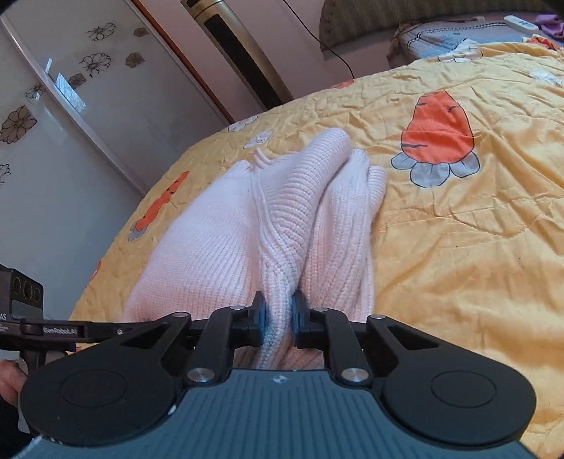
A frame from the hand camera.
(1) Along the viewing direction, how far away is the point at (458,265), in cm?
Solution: 15.3 cm.
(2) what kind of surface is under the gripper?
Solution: it's a yellow-orange patterned fabric cover, like bedding.
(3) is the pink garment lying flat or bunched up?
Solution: it's bunched up and pinched into a raised fold.
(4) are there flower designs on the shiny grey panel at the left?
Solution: yes, there are
